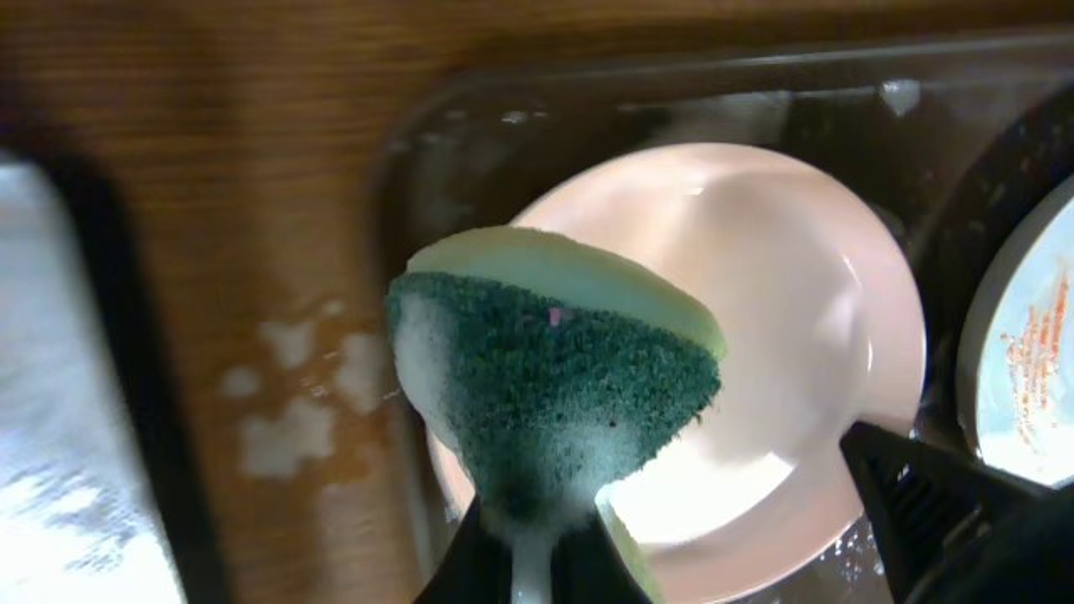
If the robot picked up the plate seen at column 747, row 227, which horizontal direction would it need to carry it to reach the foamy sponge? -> left
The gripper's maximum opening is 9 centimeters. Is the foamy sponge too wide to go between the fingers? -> no
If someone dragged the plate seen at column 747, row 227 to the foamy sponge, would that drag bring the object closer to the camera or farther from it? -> closer
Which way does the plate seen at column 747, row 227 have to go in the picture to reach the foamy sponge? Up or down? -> down
